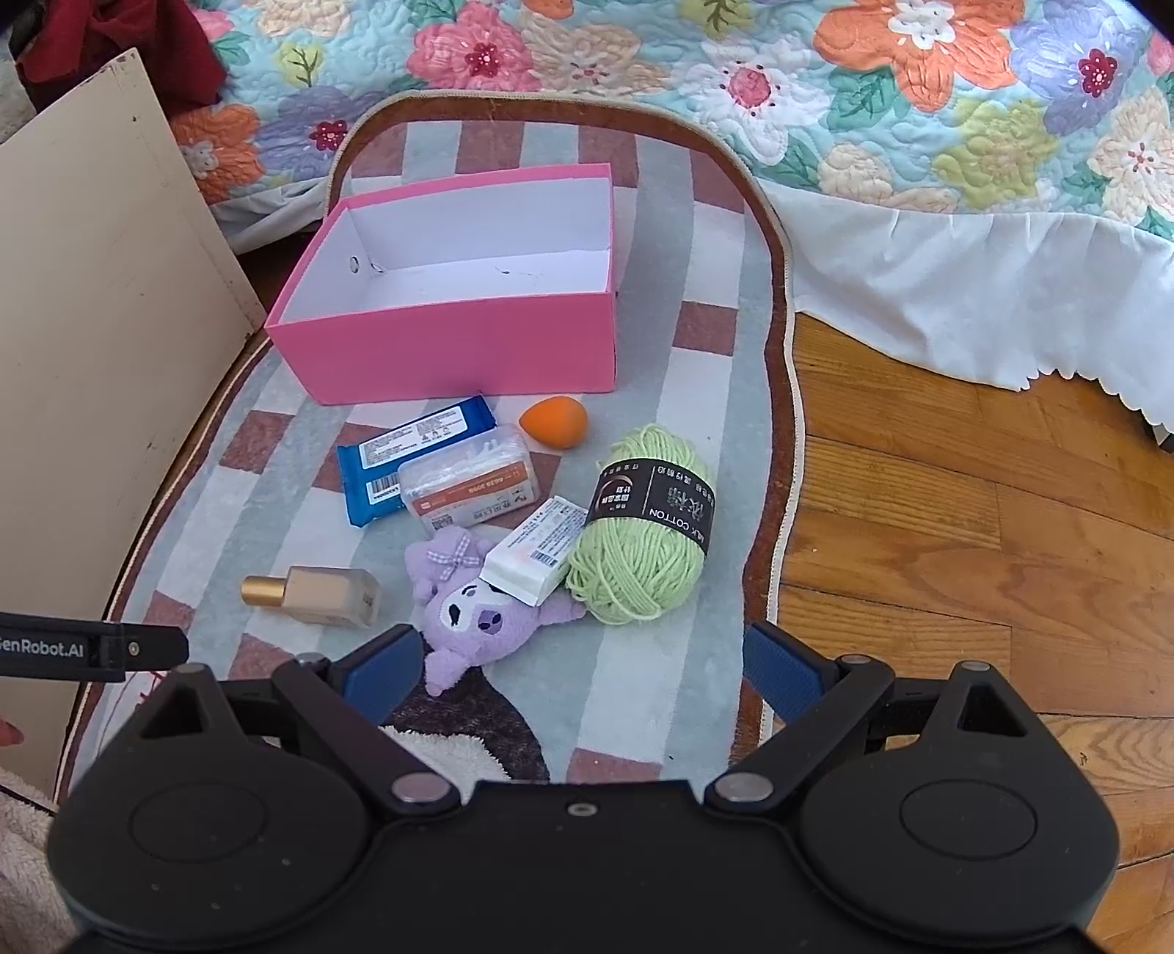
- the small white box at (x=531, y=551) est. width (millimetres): 40
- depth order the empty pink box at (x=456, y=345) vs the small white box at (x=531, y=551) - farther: empty pink box
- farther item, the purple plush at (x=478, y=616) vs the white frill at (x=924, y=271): white frill
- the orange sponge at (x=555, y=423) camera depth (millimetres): 398
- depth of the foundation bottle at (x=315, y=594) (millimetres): 340
